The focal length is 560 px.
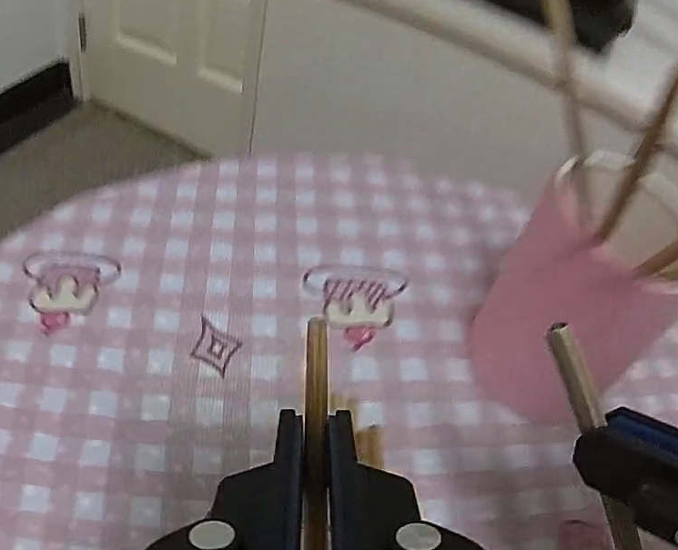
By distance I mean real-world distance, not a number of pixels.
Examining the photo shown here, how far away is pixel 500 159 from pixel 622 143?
0.117m

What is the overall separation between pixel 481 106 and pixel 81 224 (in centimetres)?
34.7

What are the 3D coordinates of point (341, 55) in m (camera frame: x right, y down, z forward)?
(0.004, -0.211, 0.512)

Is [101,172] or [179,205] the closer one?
[179,205]

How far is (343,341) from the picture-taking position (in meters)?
0.278

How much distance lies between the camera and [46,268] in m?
0.274

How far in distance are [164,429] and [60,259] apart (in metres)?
0.118

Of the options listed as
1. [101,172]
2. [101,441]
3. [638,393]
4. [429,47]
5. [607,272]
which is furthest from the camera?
[101,172]

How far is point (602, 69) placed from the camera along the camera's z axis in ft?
1.417

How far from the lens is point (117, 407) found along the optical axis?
0.232 meters

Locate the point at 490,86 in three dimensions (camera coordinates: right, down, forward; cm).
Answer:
(13.2, -16.3, 45.8)

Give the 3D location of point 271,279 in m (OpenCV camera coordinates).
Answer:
(-0.035, 0.002, 0.297)

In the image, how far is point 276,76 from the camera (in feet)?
1.860

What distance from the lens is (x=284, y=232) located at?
12.67 inches

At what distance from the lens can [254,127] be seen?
2.055 feet

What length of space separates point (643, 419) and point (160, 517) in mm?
179

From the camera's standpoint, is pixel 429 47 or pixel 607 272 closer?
pixel 607 272

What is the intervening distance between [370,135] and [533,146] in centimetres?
16.4

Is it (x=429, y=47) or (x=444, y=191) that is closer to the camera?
(x=444, y=191)

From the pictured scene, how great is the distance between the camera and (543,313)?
0.226 m

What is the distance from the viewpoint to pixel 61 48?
1480mm

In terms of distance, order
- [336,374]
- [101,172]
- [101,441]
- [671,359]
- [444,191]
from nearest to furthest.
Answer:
[101,441], [336,374], [671,359], [444,191], [101,172]

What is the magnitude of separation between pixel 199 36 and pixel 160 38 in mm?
144
